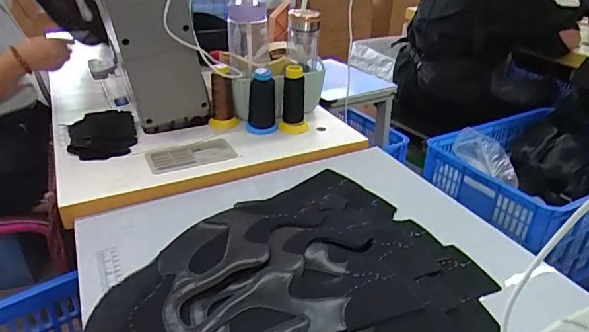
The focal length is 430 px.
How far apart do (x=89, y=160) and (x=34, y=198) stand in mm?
379

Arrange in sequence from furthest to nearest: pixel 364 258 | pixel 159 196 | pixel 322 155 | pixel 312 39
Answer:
pixel 312 39 > pixel 322 155 > pixel 159 196 > pixel 364 258

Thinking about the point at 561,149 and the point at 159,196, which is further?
the point at 561,149

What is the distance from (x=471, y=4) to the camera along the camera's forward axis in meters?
1.506

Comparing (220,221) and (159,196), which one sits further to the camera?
(159,196)

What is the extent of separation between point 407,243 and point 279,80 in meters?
0.431

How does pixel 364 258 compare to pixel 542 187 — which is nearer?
pixel 364 258

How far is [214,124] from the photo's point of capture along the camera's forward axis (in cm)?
88.4

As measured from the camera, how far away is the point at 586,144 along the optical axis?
1.358m

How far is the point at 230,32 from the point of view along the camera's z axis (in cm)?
93.7

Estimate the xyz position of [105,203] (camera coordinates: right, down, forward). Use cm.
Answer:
(-28.1, 5.6, 64.7)

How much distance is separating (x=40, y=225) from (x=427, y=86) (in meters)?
1.300

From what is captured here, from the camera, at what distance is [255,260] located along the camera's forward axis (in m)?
0.501

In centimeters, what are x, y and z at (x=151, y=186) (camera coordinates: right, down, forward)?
(-22.4, 3.3, 68.0)

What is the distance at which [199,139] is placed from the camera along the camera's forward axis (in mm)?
831

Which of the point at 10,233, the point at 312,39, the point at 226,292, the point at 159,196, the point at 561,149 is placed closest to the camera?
the point at 226,292

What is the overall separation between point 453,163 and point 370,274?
846 mm

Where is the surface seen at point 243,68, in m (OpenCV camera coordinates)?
(-0.110, -0.213, 0.948)

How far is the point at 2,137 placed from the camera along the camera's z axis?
0.951 metres

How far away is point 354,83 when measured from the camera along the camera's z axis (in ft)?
4.144

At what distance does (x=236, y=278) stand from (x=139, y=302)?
0.338 feet

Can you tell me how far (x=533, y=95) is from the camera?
1.760 m

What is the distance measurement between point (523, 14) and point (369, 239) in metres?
1.394
